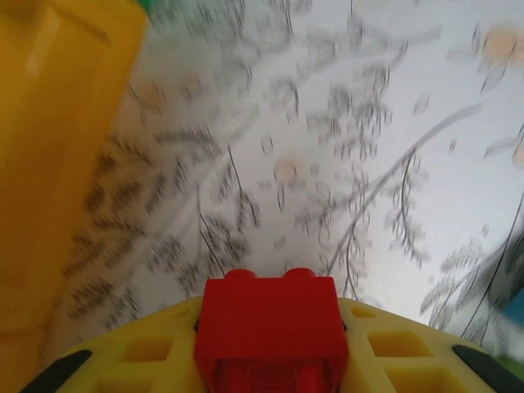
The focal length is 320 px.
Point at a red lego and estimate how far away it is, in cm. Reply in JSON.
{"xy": [272, 336], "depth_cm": 7.1}
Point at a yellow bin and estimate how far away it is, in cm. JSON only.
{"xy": [68, 51], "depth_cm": 10.0}
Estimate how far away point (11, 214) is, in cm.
10.1
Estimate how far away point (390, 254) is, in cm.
12.4
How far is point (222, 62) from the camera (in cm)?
13.4
